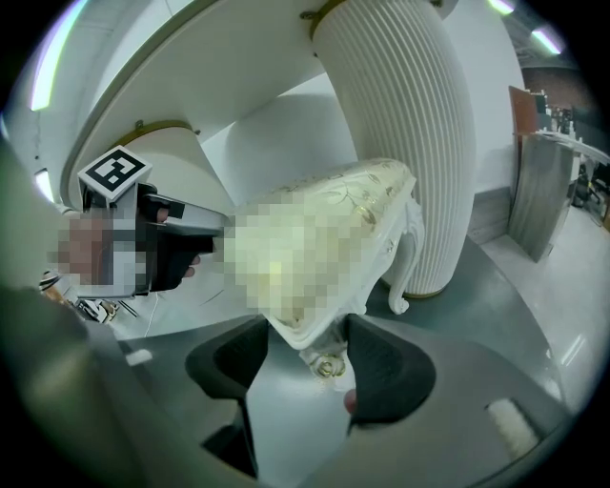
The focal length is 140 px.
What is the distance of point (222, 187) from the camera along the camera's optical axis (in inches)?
16.81

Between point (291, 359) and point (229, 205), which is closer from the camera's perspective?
point (291, 359)

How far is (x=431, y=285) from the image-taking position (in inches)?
12.46

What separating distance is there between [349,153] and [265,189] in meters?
0.41

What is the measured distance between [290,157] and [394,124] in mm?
492

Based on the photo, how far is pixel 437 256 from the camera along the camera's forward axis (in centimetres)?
26.7

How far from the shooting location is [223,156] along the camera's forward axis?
1.905 feet

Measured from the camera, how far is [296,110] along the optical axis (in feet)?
1.51

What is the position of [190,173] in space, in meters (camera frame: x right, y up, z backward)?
(-0.293, 0.177, -0.288)

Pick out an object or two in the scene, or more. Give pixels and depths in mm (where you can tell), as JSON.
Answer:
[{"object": "small gold ornament", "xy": [328, 367]}, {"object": "fluted pedestal", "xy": [401, 125], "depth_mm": 160}]

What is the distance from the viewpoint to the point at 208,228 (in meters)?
0.14

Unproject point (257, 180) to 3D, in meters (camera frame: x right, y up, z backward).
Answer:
(-0.226, 0.300, -0.638)

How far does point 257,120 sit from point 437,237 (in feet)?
2.46

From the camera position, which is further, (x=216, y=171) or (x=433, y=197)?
(x=216, y=171)

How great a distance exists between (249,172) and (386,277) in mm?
718

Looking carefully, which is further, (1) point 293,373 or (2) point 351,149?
(2) point 351,149

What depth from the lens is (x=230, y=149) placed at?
561 mm

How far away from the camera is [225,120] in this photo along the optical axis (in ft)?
1.43
